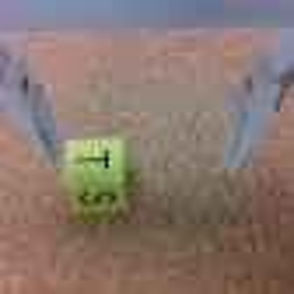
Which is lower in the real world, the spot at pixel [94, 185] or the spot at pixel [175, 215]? the spot at pixel [175, 215]
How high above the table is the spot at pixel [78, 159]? 3.4 cm
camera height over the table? 20.6 cm
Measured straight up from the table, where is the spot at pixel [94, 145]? 3.4 cm
